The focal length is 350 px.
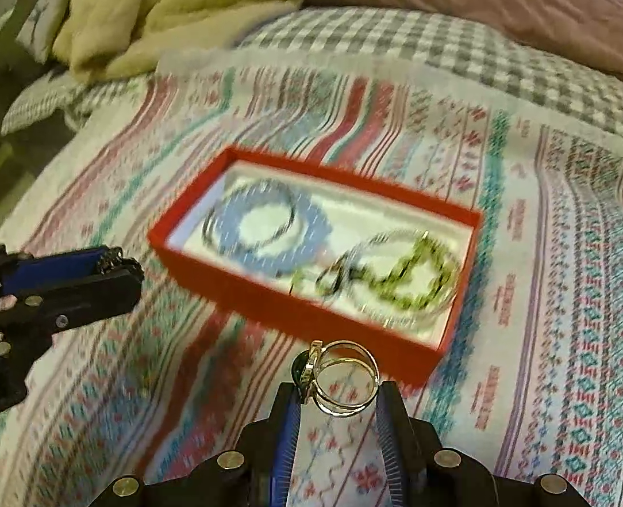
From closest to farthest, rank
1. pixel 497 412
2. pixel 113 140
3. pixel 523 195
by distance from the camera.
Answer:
pixel 497 412
pixel 523 195
pixel 113 140

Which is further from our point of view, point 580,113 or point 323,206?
point 580,113

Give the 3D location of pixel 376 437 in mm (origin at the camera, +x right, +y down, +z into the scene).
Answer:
(34, 96, 166)

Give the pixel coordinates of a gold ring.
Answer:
[345,378]

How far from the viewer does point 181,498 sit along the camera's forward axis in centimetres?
6.1

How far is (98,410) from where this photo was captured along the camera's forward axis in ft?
0.621

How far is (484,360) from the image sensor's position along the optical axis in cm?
18.3

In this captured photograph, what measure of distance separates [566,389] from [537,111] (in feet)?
0.886

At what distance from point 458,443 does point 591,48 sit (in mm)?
598

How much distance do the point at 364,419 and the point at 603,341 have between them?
0.565 feet

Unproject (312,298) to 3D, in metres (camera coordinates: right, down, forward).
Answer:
(0.001, 0.023, 0.184)

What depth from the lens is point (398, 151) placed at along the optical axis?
0.294m

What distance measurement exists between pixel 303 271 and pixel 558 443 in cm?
17.9

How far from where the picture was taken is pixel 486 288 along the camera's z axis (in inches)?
8.34

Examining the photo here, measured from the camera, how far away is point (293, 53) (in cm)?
36.7

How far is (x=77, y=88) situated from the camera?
1.876 feet

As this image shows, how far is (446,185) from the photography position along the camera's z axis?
0.261 m

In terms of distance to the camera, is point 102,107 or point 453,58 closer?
point 453,58
